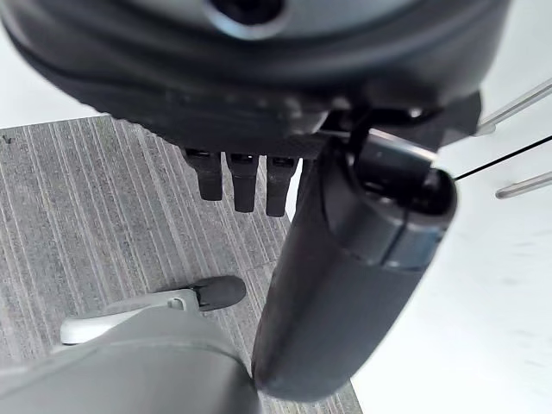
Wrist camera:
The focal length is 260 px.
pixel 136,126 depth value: 606 mm
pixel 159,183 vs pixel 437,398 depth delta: 180 mm
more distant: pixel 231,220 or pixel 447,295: pixel 231,220
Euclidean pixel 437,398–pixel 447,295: 208 mm
